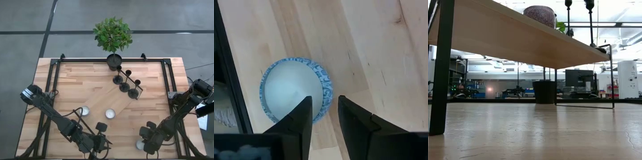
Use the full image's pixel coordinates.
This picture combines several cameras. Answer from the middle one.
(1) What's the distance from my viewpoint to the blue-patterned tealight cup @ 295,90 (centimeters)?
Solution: 12.1
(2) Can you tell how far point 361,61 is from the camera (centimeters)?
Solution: 13.6
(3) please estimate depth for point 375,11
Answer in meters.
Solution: 0.131
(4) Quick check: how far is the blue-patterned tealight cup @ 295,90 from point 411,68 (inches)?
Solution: 3.9
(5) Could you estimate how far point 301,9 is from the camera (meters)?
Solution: 0.147
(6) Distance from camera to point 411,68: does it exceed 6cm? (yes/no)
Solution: yes
